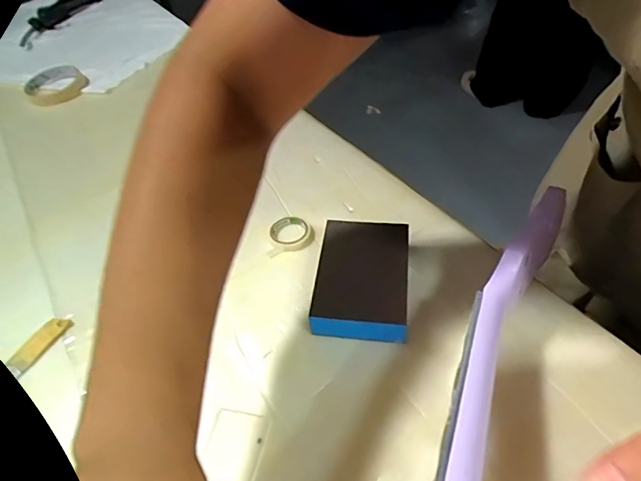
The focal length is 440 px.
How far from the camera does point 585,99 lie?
165.3 centimetres

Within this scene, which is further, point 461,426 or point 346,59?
point 346,59

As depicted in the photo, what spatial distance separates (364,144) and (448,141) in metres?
0.385

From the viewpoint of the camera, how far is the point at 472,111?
1.739 m

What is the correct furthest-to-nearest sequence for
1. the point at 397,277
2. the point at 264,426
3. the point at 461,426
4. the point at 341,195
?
the point at 341,195
the point at 397,277
the point at 264,426
the point at 461,426

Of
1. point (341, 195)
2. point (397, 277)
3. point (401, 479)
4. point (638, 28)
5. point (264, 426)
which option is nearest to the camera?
point (638, 28)

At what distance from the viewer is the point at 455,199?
1.830 meters

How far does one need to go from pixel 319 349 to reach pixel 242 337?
58mm

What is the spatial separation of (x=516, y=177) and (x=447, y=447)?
1848mm

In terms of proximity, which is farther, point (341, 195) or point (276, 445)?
point (341, 195)

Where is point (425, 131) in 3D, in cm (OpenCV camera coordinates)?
(40.9, -42.4, 170.1)

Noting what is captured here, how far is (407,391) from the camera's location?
294mm

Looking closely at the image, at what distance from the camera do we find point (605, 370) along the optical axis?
0.288 m

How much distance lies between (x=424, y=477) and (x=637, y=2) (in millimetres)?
260

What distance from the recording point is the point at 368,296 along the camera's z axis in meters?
0.321

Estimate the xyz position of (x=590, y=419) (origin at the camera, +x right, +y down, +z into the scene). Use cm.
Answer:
(16.6, 11.0, 27.0)

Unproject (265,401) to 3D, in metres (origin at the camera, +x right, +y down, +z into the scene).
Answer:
(-0.037, 0.110, 0.298)

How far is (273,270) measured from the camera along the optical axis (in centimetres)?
37.6

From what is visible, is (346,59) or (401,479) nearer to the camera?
(346,59)

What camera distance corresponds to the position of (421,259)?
1.188ft

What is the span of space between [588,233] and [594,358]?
5.11 inches

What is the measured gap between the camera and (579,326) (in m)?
0.312

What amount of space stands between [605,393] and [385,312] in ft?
0.479
